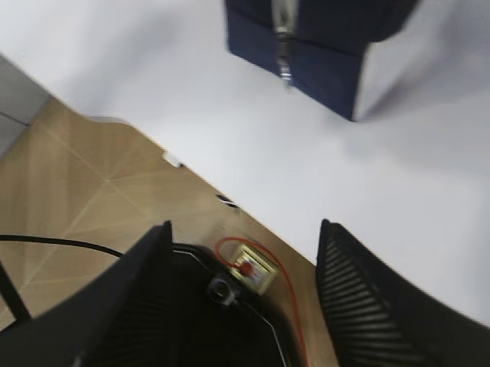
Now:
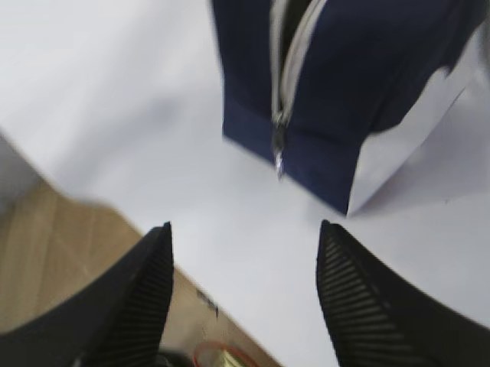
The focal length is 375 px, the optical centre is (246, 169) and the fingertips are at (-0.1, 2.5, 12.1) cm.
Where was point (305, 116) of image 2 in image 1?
[309, 28]
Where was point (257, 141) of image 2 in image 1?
[261, 52]
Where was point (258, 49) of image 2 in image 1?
out of view
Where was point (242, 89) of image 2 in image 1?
[242, 3]
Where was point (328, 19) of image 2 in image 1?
out of view
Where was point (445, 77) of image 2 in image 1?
out of view
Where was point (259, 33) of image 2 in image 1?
out of view
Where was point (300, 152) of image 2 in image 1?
[306, 62]
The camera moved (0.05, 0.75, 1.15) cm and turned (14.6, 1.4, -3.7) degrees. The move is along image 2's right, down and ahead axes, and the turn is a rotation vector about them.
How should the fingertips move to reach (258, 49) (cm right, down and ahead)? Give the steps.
In image 1: out of view, so can't triangulate
Depth ≈ 22.6 cm
Right of the camera = (x - centre x) · depth / focal length = (258 - 246) · 22.6 / 375 = 0.7 cm
Down from the camera = (y - centre y) · depth / focal length = (49 - 169) · 22.6 / 375 = -7.2 cm
From the fingertips = (right, down, depth) - fingertips = (0.7, -7.2, 22.6) - (-0.1, 2.5, 12.1) = (0.8, -9.7, 10.5) cm
If I closed now, would that point be between the fingertips? no
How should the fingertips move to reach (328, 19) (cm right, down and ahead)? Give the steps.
In image 1: out of view, so can't triangulate
Depth ≈ 18.4 cm
Right of the camera = (x - centre x) · depth / focal length = (328 - 246) · 18.4 / 375 = 4.0 cm
Down from the camera = (y - centre y) · depth / focal length = (19 - 169) · 18.4 / 375 = -7.4 cm
From the fingertips = (right, down, depth) - fingertips = (4.0, -7.4, 18.4) - (-0.1, 2.5, 12.1) = (4.1, -9.9, 6.3) cm
If I closed now, would that point be between the fingertips? no
